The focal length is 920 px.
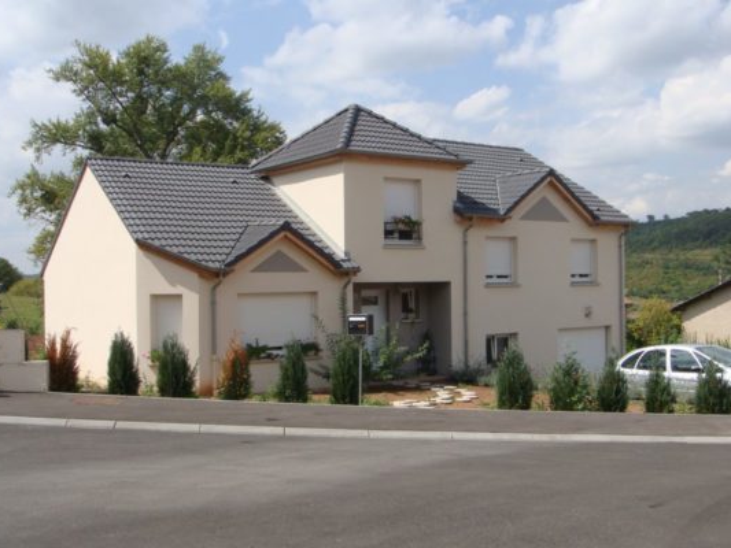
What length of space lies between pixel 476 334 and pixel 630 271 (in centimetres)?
4992

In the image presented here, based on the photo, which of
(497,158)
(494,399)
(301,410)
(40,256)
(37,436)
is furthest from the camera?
(40,256)

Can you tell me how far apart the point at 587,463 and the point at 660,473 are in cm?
101

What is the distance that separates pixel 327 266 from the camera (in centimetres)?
2193

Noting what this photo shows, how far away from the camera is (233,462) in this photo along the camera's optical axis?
11.3 m

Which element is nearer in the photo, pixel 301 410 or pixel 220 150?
pixel 301 410

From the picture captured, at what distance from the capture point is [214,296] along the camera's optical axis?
20.4m

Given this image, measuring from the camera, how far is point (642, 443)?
14.2m

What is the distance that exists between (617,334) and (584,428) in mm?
14682

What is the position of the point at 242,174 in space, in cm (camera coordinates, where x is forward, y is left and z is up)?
(2571, 344, 277)

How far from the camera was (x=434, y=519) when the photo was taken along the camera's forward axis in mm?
8182

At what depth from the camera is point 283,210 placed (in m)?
24.2

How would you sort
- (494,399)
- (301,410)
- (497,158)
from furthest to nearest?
(497,158), (494,399), (301,410)

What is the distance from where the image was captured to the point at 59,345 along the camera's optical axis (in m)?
19.4

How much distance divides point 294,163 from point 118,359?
7.55m

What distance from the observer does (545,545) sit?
24.0ft

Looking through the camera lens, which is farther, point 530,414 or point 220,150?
point 220,150

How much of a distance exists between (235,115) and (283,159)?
2417 centimetres

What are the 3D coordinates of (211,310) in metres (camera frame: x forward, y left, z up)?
(20.36, 3.39, -0.80)

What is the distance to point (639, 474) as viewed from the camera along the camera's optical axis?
1074 cm

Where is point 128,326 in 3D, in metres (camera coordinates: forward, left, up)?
(21.48, 5.51, -1.23)

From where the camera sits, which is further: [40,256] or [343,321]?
[40,256]

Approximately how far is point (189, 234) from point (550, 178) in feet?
36.4
